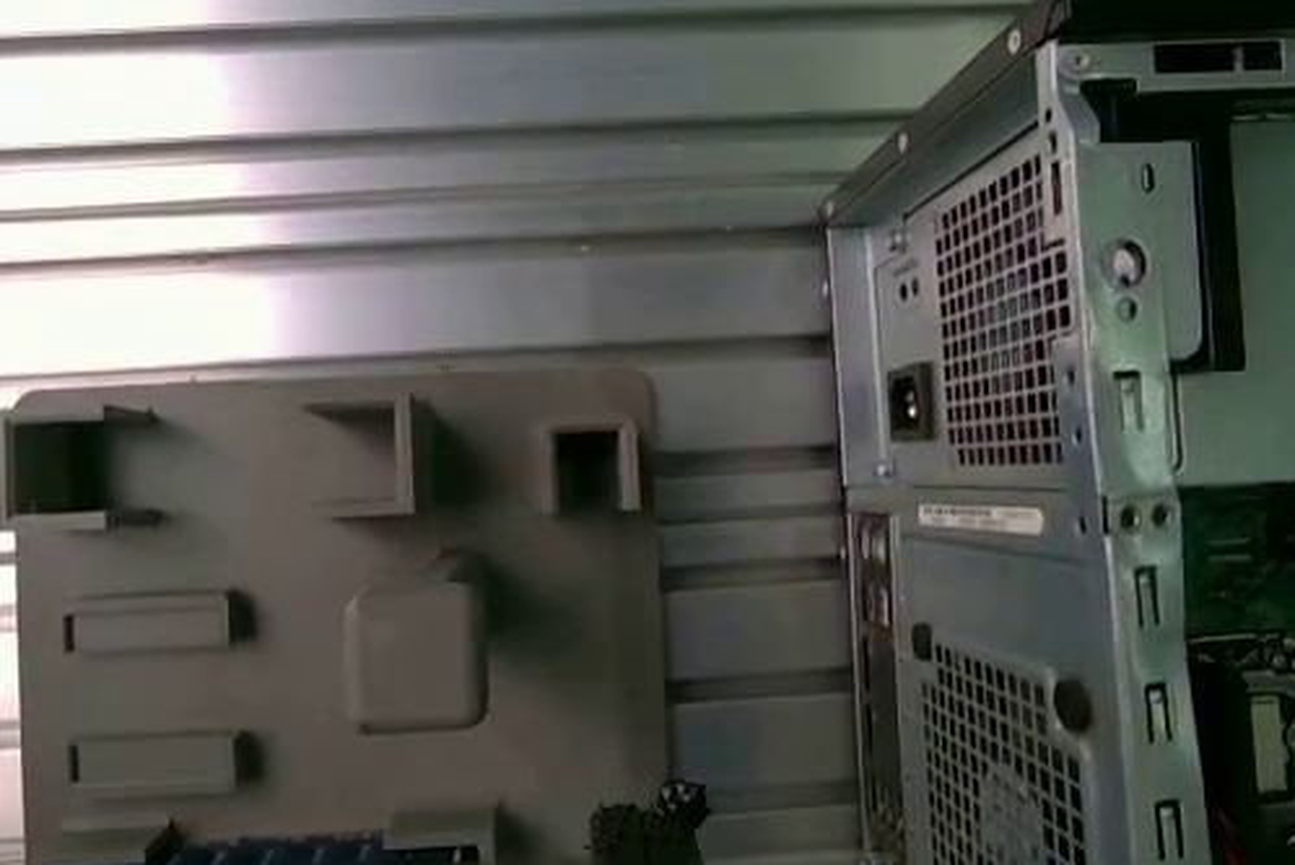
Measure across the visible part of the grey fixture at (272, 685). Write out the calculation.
True size: about 21.9 cm
Edges: (20, 702), (665, 659)
Size in the image = sqrt((665 - 20)^2 + (702 - 659)^2) = 646 px
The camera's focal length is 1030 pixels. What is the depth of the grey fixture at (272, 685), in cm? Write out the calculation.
Depth = focal length * true size / size in the image = 1030 * 21.9 / 646 = 34.9 cm
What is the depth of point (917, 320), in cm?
32.0
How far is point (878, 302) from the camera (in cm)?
35.3
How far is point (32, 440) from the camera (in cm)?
32.1
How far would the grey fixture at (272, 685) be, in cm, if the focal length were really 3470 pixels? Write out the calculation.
Depth = focal length * true size / size in the image = 3470 * 21.9 / 646 = 117.6 cm
